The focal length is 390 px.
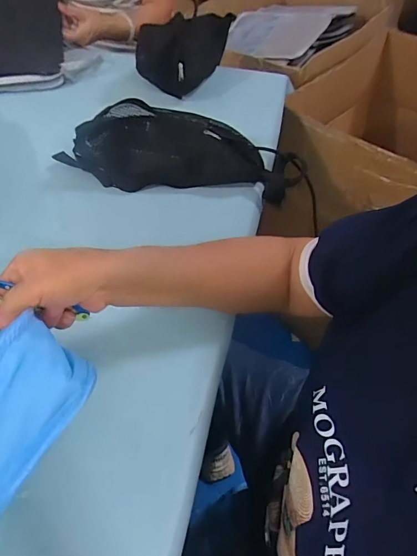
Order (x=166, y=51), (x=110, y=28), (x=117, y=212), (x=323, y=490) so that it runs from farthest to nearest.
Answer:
(x=110, y=28) → (x=166, y=51) → (x=117, y=212) → (x=323, y=490)

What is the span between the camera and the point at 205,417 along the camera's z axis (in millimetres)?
381

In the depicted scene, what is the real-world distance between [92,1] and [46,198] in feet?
2.689

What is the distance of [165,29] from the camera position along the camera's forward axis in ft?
2.311

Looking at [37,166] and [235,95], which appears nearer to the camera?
[37,166]

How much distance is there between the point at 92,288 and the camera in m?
0.313

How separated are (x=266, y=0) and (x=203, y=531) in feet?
5.314

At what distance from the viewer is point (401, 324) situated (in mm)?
274

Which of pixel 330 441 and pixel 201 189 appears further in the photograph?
pixel 201 189

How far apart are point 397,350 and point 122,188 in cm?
44.3

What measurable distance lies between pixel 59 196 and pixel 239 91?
0.442 metres

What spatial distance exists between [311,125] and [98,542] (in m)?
0.760

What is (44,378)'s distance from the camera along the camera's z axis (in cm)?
25.8

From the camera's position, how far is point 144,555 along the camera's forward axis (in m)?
0.313

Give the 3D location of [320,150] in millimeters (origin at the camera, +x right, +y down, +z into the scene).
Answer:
(217, -248, 762)

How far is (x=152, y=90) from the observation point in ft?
2.414

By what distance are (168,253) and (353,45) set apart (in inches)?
39.82

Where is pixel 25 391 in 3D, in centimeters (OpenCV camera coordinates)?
(-11.7, 7.2, 25.1)

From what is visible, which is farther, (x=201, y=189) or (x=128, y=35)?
(x=128, y=35)

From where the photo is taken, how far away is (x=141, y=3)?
1.100 metres

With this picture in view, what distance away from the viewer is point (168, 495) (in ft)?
1.111

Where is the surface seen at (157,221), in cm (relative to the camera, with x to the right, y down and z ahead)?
(-7.1, -7.8, 54.7)

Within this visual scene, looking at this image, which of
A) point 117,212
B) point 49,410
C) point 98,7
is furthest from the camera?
point 98,7
